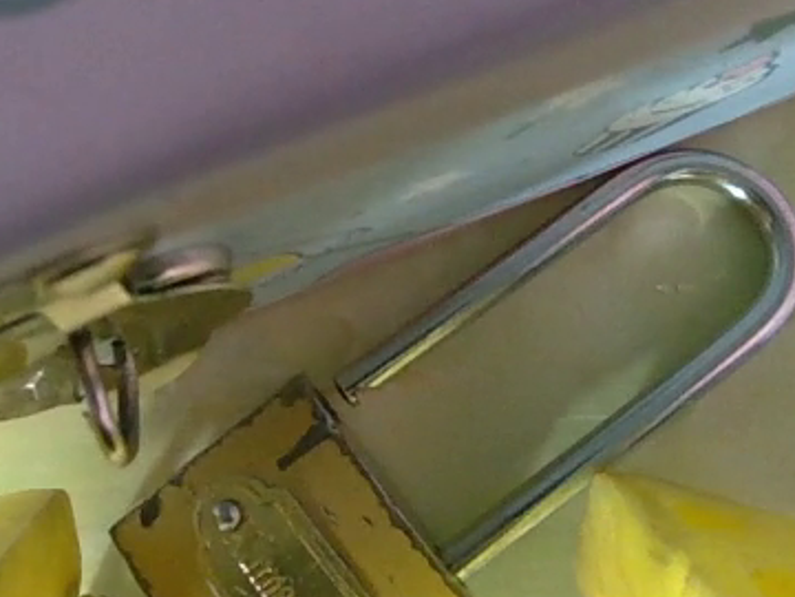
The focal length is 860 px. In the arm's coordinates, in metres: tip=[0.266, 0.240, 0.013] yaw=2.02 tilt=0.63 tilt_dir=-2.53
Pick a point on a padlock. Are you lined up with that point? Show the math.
Padlock: pixel (299, 587)
Where the gripper would land if it went straight down: (333, 526)
Offset right in the image ~ -0.004 m
Offset up in the image ~ -0.006 m
Image right, in the arm's axes = (cos(yaw), sin(yaw)) = (cos(2.02), sin(2.02)) = (-0.434, 0.901)
Image up, in the arm's axes = (-sin(yaw), cos(yaw)) = (-0.901, -0.434)
Move = offset right * image right + offset up * image up = -0.004 * (-0.434, 0.901) + (-0.006) * (-0.901, -0.434) = (0.007, -0.001) m
Goal = tip + move = (0.266, 0.240) + (0.007, -0.001) = (0.273, 0.239) m
Distance to move = sqrt(0.007**2 + (-0.001)**2) = 0.007 m
Lined up (within 0.02 m)? 0.007 < 0.02, so yes
